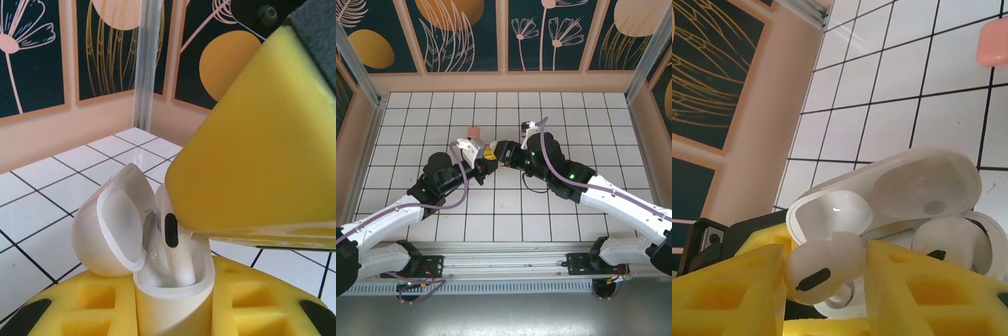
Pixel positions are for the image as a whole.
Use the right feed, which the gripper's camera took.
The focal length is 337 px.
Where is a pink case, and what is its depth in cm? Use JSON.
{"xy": [999, 42], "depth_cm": 38.6}
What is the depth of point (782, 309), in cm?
8.5
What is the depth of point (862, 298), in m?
0.09
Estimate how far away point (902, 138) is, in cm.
47.6
